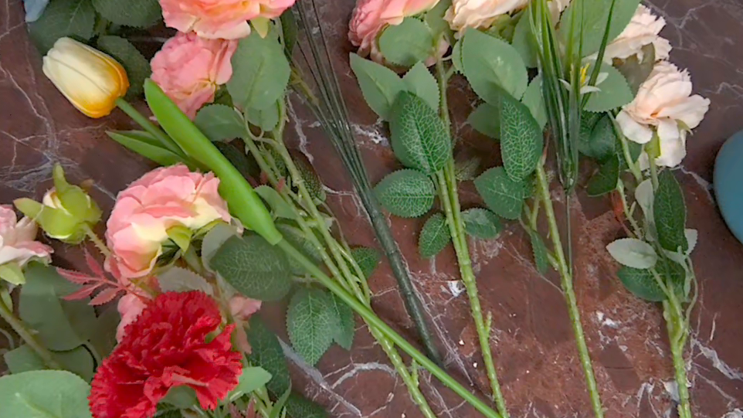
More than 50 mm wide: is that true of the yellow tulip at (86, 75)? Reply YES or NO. NO
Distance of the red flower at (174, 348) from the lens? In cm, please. The z-distance from the camera to the red flower at (174, 348) is 21.0 cm.
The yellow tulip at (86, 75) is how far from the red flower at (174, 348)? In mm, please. Measured point to point, the red flower at (174, 348) and the yellow tulip at (86, 75) are 153 mm apart.
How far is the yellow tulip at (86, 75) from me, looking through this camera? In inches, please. Measured from the camera, the yellow tulip at (86, 75) is 11.0 in away.
